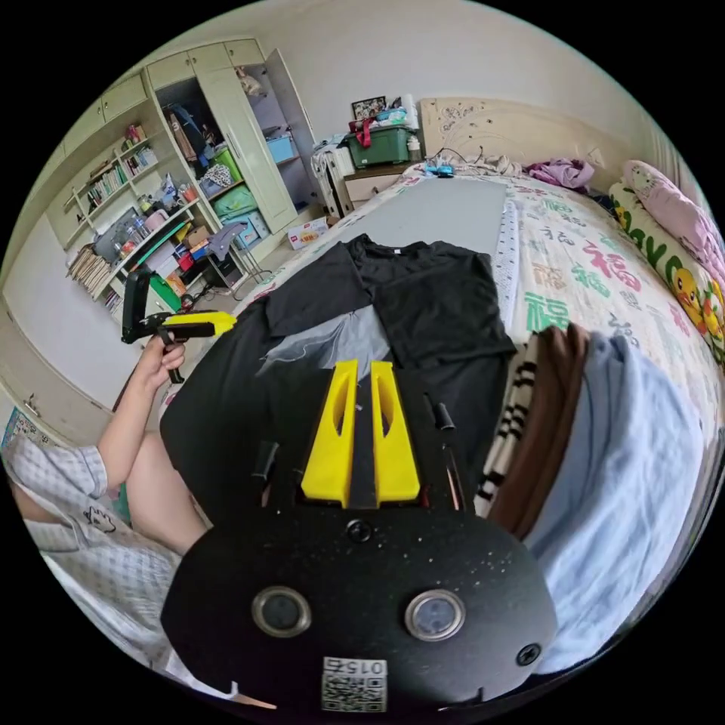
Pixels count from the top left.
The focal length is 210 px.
**Say which is more distant from the camera: the spot at pixel (501,490) or the spot at pixel (428,238).**
The spot at pixel (428,238).

**Find the difference in distance from the camera, the spot at pixel (223,236) versus the spot at pixel (489,271).**
83.6 centimetres.

**Estimate depth: the spot at pixel (533,248).**
35.3 centimetres.

**Compare the depth of the spot at pixel (366,257) and the spot at pixel (270,186); which is closer to the camera?**
The spot at pixel (366,257).

